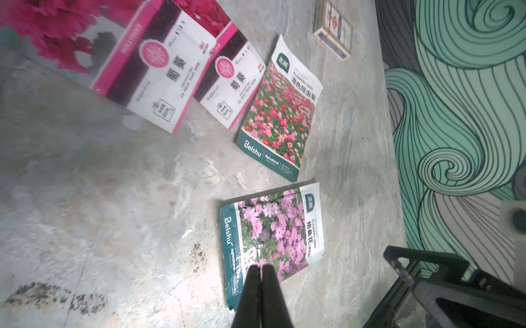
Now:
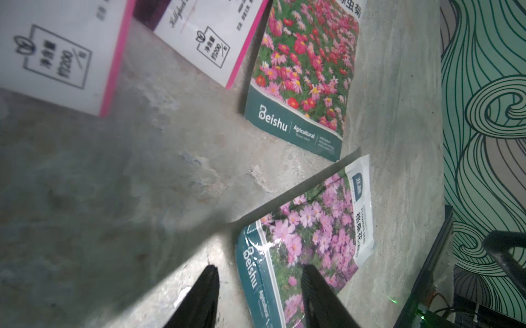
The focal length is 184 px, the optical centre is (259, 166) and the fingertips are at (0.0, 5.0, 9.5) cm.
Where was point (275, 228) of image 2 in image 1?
[246, 210]
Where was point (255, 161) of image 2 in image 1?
[239, 170]
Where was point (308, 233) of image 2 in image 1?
[267, 220]
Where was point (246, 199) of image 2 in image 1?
[231, 189]
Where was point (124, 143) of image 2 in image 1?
[177, 146]
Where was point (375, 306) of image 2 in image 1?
[327, 312]
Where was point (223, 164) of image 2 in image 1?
[221, 167]
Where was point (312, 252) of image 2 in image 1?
[269, 235]
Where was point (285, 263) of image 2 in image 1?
[250, 235]
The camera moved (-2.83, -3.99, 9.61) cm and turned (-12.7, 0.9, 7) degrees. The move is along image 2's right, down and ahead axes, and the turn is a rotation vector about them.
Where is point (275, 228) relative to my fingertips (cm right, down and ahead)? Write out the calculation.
In image 1: (246, 210)
Lens distortion: small
Corrected for the turn = (246, 210) rotated by (12.7, -0.9, -7) degrees = (246, 170)
Shift in y = 170 - 228 = -58 px
Pixels from centre = 170 - 166 = 4 px
Depth = (focal length * move down - pixels from centre * move ahead) / shift = (184 * (-3.99) - 4 * 9.61) / (-58) = (-734.16 - 38.44) / (-58) = -772.6 / (-58) = 13.3 cm
Right of the camera ~ 1.2 cm
Down from the camera ~ 4.2 cm
Offset = (right, down, depth) - fingertips = (1.2, 4.2, 13.3) - (0.0, 5.0, 9.5) = (1.2, -0.8, 3.8) cm
Between the fingers? no
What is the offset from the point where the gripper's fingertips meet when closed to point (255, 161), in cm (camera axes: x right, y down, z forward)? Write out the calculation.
In image 1: (239, 170)
Lens distortion: small
Corrected for the turn = (239, 170) rotated by (12.7, -0.9, -7) degrees = (234, 131)
Shift in y = 131 - 161 = -30 px
Pixels from centre = 131 - 166 = -35 px
Depth = (focal length * move down - pixels from centre * move ahead) / shift = (184 * (-3.99) - (-35) * 9.61) / (-30) = (-734.16 - (-336.35)) / (-30) = -397.81 / (-30) = 13.3 cm
Right of the camera = (x - centre x) * depth / focal length = (255 - 259) * 13.3 / 184 = -0.3 cm
Down from the camera = (y - centre y) * depth / focal length = (161 - 166) * 13.3 / 184 = -0.4 cm
Offset = (right, down, depth) - fingertips = (-0.3, -0.4, 13.3) - (0.0, 5.0, 9.5) = (-0.3, -5.4, 3.8) cm
Between the fingers? no
